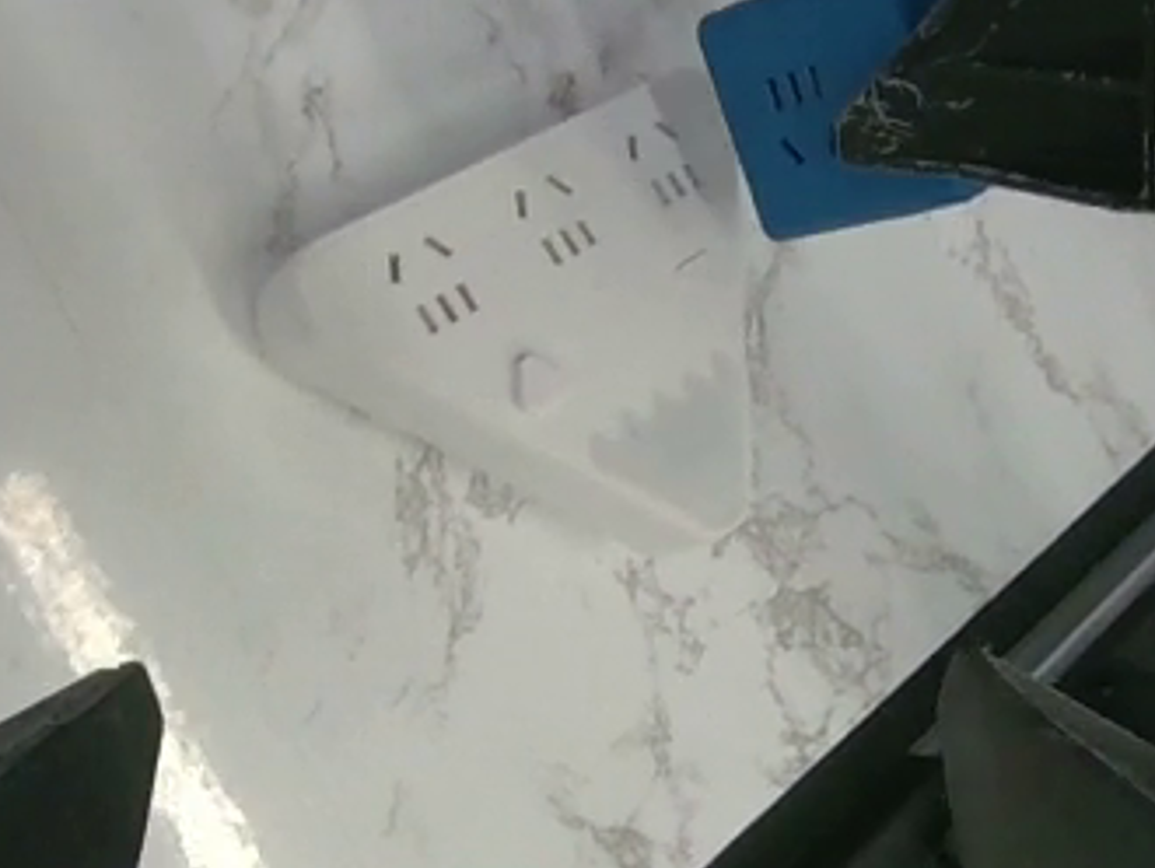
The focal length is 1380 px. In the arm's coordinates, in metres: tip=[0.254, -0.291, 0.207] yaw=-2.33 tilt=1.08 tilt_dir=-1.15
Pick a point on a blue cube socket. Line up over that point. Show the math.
Blue cube socket: pixel (792, 50)
Going straight down, the gripper lands at: (53, 655)
Offset right in the image ≈ 0.138 m
Offset up in the image ≈ 0.139 m
Image right, in the arm's axes = (cos(yaw), sin(yaw)) = (cos(-2.33), sin(-2.33)) = (-0.688, -0.725)
Image up, in the arm's axes = (-sin(yaw), cos(yaw)) = (0.725, -0.688)
Move = offset right * image right + offset up * image up = 0.138 * (-0.688, -0.725) + 0.139 * (0.725, -0.688) = (0.006, -0.196) m
Target = tip + move = (0.254, -0.291) + (0.006, -0.196) = (0.260, -0.487) m
Length of the move = sqrt(0.006^2 + (-0.196)^2) = 0.196 m
Already lined up (within 0.02 m)? 0.196 >= 0.02, so no
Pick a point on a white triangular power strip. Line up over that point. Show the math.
White triangular power strip: pixel (533, 313)
Going straight down, the gripper lands at: (53, 655)
Offset right in the image ≈ 0.108 m
Offset up in the image ≈ 0.086 m
Image right, in the arm's axes = (cos(yaw), sin(yaw)) = (cos(-2.33), sin(-2.33)) = (-0.688, -0.725)
Image up, in the arm's axes = (-sin(yaw), cos(yaw)) = (0.725, -0.688)
Move = offset right * image right + offset up * image up = 0.108 * (-0.688, -0.725) + 0.086 * (0.725, -0.688) = (-0.012, -0.137) m
Target = tip + move = (0.254, -0.291) + (-0.012, -0.137) = (0.242, -0.428) m
Length of the move = sqrt((-0.012)^2 + (-0.137)^2) = 0.138 m
Already lined up (within 0.02 m)? 0.138 >= 0.02, so no
